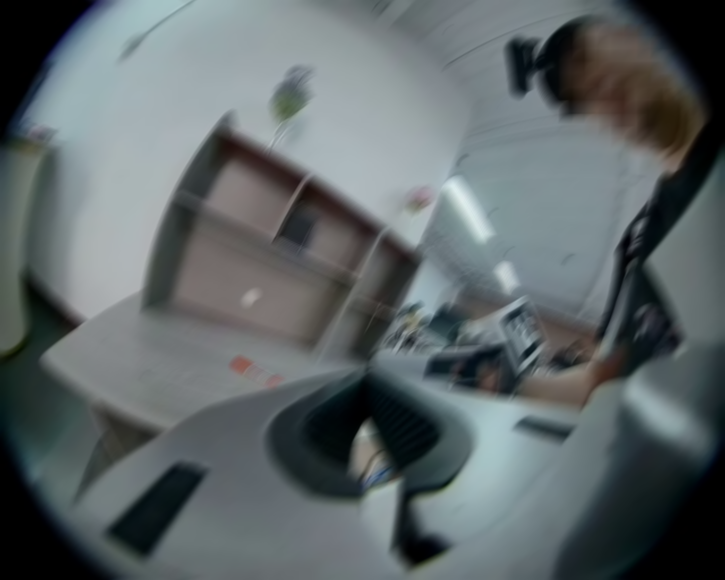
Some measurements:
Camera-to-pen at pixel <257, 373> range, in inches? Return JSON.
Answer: {"estimate_in": 14}
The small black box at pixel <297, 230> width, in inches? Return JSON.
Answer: {"estimate_in": 3}
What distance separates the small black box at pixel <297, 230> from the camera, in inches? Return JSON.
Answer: {"estimate_in": 18}
